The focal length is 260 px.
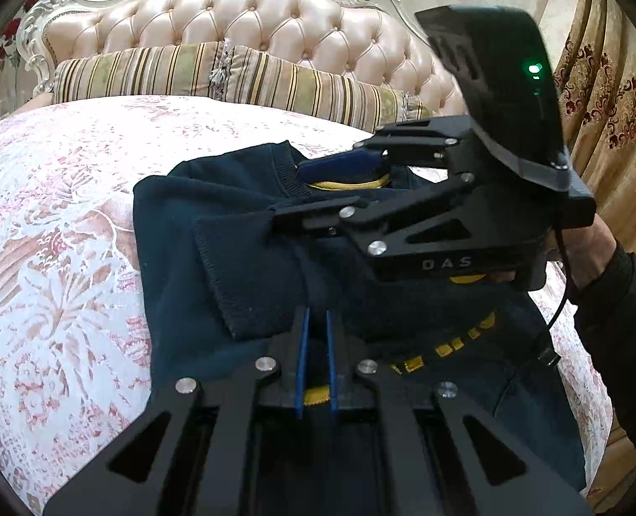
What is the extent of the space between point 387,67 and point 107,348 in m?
0.93

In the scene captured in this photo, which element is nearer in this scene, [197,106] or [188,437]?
[188,437]

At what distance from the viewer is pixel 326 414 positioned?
10.8 centimetres

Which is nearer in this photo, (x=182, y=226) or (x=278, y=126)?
(x=182, y=226)

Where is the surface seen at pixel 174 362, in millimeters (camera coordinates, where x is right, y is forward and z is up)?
(-62, 94, -46)

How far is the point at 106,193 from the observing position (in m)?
0.15

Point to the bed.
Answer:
(64, 224)

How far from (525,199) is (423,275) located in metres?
0.06

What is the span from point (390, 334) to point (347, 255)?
0.05 metres

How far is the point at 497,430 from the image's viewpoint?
4.5cm

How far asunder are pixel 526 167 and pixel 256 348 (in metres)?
0.14

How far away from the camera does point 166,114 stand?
9.92 inches

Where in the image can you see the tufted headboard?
(240, 20)

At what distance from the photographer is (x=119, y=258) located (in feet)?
0.41

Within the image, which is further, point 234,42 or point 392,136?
point 234,42

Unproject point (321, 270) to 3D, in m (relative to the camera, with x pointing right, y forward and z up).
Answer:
(0.002, 0.141, -0.007)

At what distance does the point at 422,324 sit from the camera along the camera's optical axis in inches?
6.09

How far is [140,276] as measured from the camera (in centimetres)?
12.6

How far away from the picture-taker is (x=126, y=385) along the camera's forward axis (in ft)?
0.29
